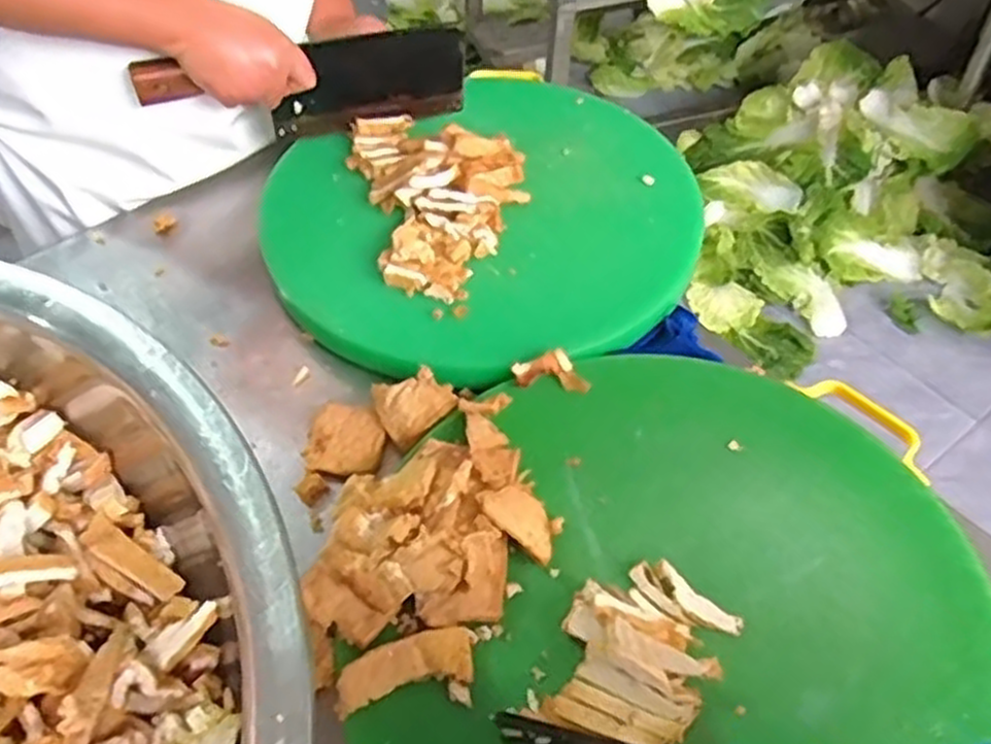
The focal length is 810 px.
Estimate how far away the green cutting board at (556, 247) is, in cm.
73.4
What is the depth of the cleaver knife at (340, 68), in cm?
76.3
